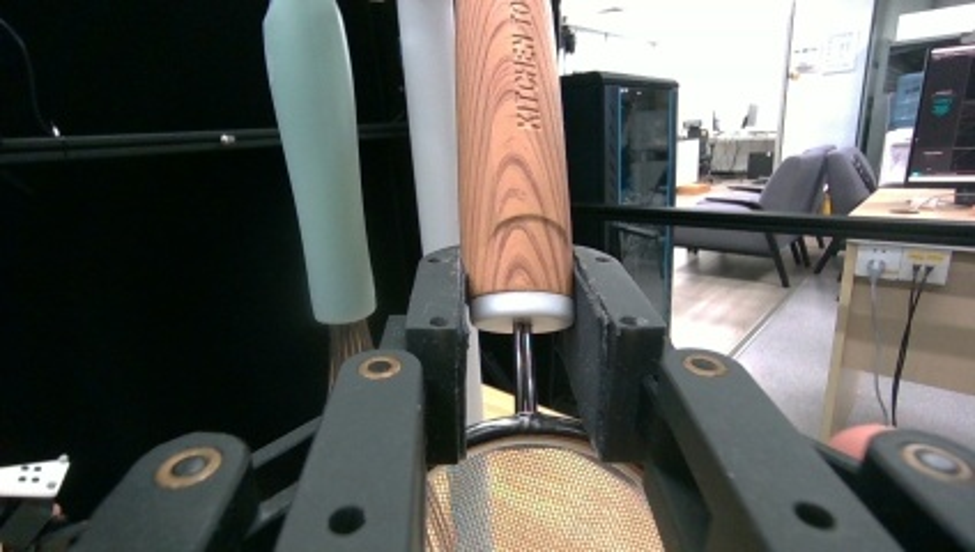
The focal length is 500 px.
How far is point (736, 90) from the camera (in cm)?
412.2
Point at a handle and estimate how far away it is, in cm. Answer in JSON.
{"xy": [516, 233], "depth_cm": 9.7}
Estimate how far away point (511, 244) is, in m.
0.097
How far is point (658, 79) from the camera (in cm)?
166.1
